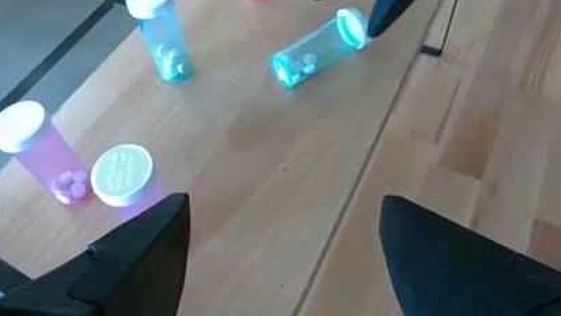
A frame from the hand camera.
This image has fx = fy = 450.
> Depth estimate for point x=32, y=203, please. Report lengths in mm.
245 mm
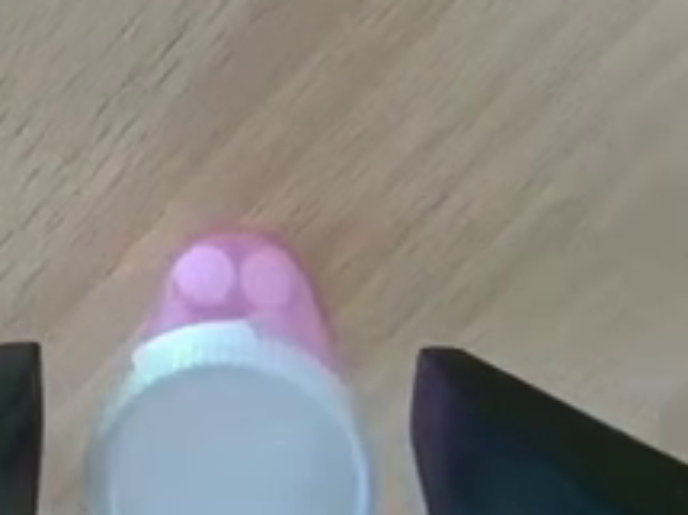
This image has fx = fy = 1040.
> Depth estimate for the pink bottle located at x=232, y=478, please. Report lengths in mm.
94 mm
